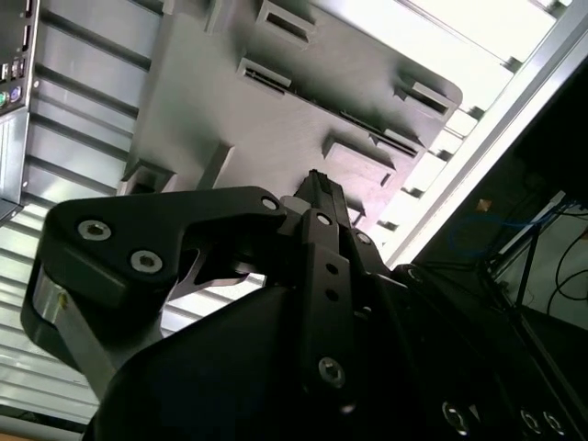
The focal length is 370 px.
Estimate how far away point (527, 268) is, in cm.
112.8
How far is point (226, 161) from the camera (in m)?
0.29
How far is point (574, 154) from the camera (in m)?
0.98
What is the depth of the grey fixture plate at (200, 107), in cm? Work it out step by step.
Actual size ≈ 22.1 cm
Edges: (149, 76), (434, 137)
Size in the image = √((434 − 149)² + (137 − 76)²) = 291 px
Distance = focal length × actual size ÷ size in the image = 370 × 22.1 ÷ 291 = 28.1 cm
